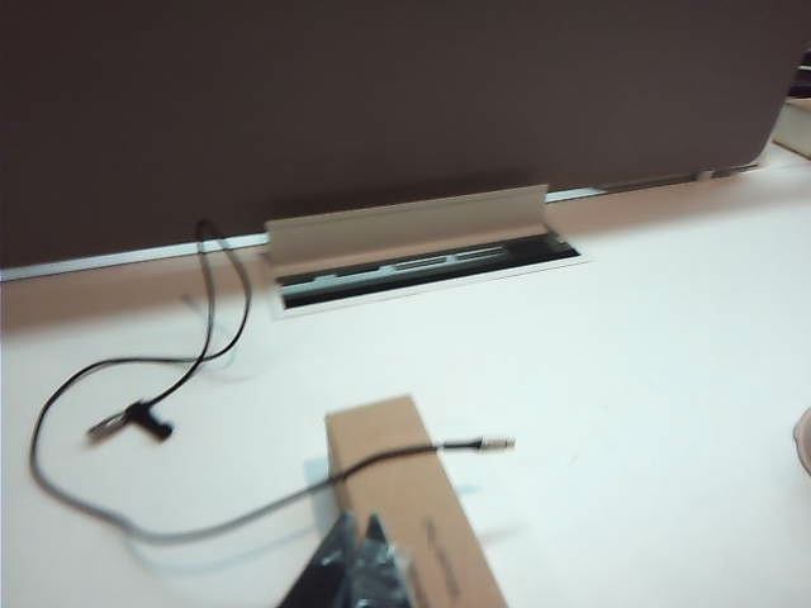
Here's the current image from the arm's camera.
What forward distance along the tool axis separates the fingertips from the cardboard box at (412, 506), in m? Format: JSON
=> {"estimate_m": 0.187}
